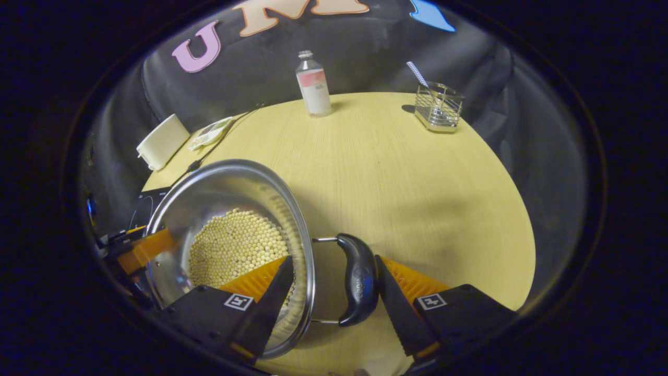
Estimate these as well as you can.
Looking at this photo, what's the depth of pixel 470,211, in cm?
17.5
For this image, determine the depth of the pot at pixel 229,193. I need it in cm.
20.3
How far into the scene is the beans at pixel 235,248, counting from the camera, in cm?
18.5
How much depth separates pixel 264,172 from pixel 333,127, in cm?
17.0
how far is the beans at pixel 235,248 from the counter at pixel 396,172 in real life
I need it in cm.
25.8
